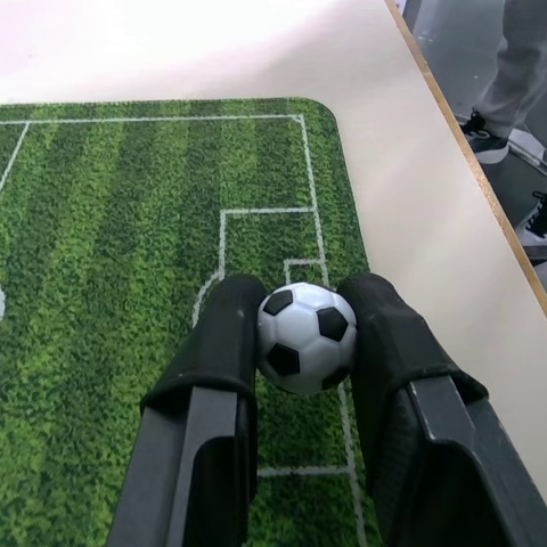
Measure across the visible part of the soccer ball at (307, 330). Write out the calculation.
Actual size ~ 2.1 cm
Edge pixels: (307, 283), (307, 393)
Size in pixels = 393 - 283 = 110 px
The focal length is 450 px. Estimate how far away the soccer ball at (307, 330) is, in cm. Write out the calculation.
Depth = focal length * actual size / size in pixels = 450 * 2.1 / 110 = 8.6 cm
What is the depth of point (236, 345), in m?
0.07
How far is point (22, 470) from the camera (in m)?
0.11
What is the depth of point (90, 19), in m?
0.24
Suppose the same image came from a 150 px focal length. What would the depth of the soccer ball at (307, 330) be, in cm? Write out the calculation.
Depth = focal length * actual size / size in pixels = 150 * 2.1 / 110 = 2.9 cm
